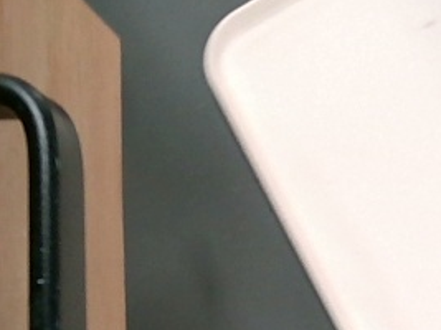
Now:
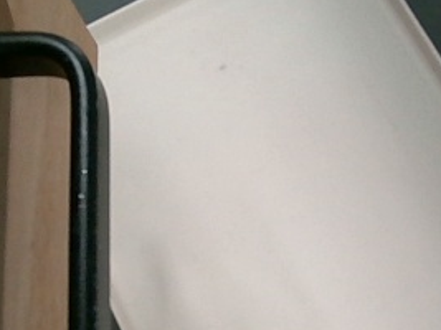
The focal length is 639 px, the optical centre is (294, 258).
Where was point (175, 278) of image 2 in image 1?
[388, 261]
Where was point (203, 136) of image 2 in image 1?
[413, 102]
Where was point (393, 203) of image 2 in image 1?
out of view
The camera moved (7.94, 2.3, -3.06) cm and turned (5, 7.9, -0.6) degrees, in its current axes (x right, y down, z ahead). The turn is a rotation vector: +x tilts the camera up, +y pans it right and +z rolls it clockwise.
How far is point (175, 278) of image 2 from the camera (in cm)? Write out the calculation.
In image 1: (388, 261)
Lens distortion: small
Without the rotation = (388, 261) rotated by (-5, -7.9, 0.6) degrees = (299, 317)
Shift in x = 299 − 175 = 124 px
Pixels from centre = 299 − 294 = 5 px
Depth = (focal length × move right − pixels from centre × move ahead) / shift = (639 × 7.94 − 5 × (-3.06)) / 124 = (5073.66 − (-15.3)) / 124 = 5088.96 / 124 = 41.0 cm
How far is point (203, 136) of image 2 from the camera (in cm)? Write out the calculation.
In image 1: (413, 102)
Lens distortion: small
Without the rotation = (413, 102) rotated by (-5, -7.9, 0.6) degrees = (324, 163)
Shift in x = 324 − 203 = 121 px
Pixels from centre = 324 − 294 = 30 px
Depth = (focal length × move right − pixels from centre × move ahead) / shift = (639 × 7.94 − 30 × (-3.06)) / 121 = (5073.66 − (-91.8)) / 121 = 5165.46 / 121 = 42.7 cm
